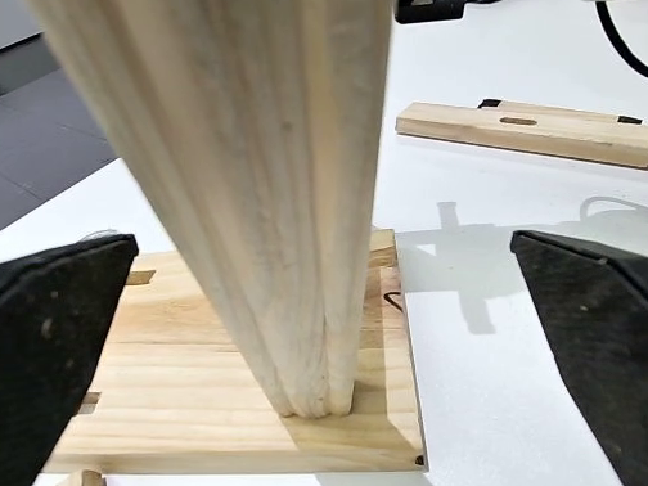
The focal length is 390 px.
distance from camera to the loose slotted bar near (535, 133)? Tell me briefly.
=> The loose slotted bar near (535, 133) appears at a camera distance of 34.0 centimeters.
What's the camera depth reading for point (347, 412)? Tell me briefly.
=> Point (347, 412) is at a depth of 18.8 centimeters.
depth from camera for the seat board near (188, 392)
Tell me briefly.
=> The seat board near (188, 392) is at a depth of 21.8 centimeters.
Identify whichever of point (495, 189) and point (234, 273) lies farther from the camera. Tell me briefly.
=> Of point (495, 189) and point (234, 273), the one farther from the camera is point (495, 189).
Is point (291, 275) less than 20 centimeters from the camera? Yes or no?
=> Yes.
